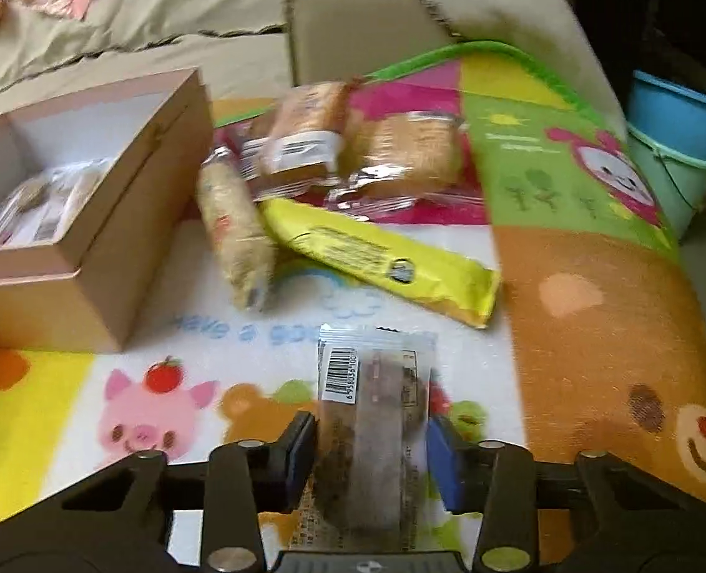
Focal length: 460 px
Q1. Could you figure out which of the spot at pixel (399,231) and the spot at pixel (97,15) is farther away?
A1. Between the spot at pixel (399,231) and the spot at pixel (97,15), the greater distance from the camera belongs to the spot at pixel (97,15).

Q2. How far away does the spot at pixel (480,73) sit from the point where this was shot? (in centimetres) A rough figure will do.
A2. Relative to the camera, the spot at pixel (480,73) sits at a depth of 38 cm.

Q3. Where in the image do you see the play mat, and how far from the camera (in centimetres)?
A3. (580,291), 21 cm

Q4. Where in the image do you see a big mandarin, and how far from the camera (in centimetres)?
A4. No big mandarin in view, so I can't say.

